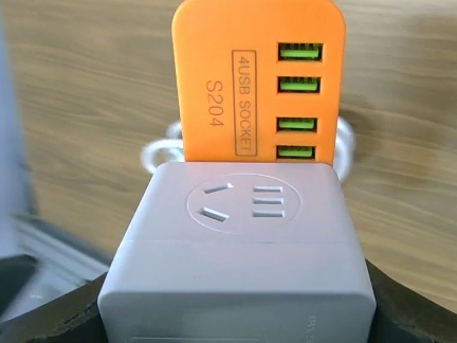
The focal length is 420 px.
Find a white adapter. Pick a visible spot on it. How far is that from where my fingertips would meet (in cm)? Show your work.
Where the fingertips would meet: at (246, 255), depth ≈ 14.9 cm
White adapter: at (236, 299), depth ≈ 8.5 cm
Ahead = object depth − fingertip depth = 8.5 − 14.9 = -6.4 cm
Right of the fingertips ≈ 0.0 cm
Down from the fingertips ≈ 0.1 cm
Straight-line distance = √(ahead² + right² + down²) = √((-6.4)² + 0.0² + 0.1²) = 6.4 cm
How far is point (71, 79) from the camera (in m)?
0.41
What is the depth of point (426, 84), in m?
0.24
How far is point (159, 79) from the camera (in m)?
0.35
